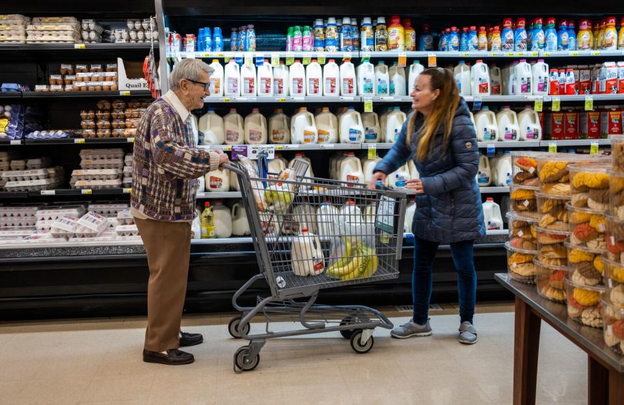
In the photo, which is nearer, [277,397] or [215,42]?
[277,397]

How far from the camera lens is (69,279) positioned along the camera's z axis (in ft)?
12.9

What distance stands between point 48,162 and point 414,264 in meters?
2.92

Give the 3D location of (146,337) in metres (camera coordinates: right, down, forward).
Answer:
(-0.92, 0.75, 3.26)

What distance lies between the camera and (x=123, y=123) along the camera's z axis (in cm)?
427

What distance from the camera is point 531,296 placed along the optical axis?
1.97m

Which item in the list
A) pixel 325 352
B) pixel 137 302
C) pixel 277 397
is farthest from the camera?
pixel 137 302

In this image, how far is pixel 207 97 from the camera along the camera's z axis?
409cm

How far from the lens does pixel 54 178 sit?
438cm

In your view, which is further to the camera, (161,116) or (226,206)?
(226,206)

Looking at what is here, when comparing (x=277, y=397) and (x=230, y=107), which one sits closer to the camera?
(x=277, y=397)

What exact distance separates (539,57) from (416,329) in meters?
2.41

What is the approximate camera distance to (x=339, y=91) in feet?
14.2

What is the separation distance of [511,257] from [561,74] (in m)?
2.87

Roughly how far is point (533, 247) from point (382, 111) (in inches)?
102

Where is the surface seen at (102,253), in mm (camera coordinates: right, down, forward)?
(-1414, 347, 3959)

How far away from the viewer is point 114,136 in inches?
167

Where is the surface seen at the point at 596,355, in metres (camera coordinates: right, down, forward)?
(0.75, 0.41, 1.55)

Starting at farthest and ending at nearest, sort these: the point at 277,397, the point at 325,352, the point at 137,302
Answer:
the point at 137,302, the point at 325,352, the point at 277,397

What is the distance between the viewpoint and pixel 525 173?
7.02 feet

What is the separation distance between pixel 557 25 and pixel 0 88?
429 cm

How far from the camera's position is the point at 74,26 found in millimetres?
4148

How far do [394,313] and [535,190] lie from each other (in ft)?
7.22
